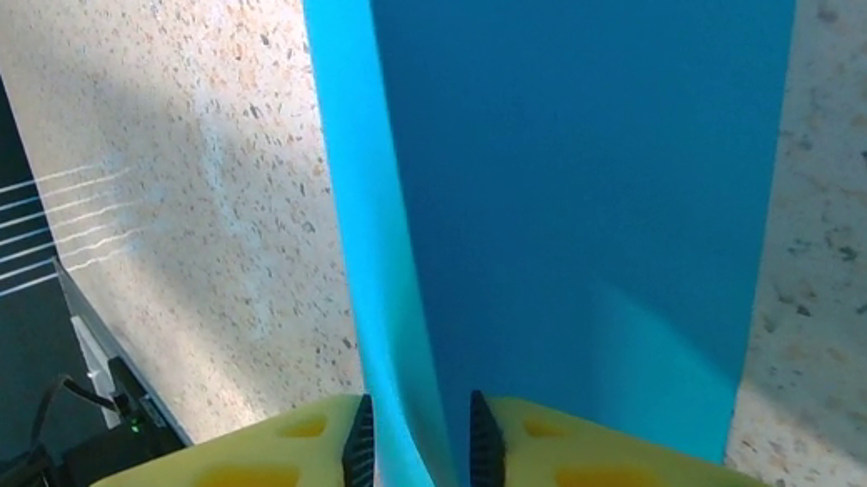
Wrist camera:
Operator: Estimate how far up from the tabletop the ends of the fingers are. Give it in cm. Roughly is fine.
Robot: About 4 centimetres
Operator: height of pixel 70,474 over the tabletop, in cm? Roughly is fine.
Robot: About 7 centimetres
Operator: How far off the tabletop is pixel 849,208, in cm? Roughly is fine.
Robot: About 0 centimetres
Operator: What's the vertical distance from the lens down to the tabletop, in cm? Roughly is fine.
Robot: About 8 centimetres
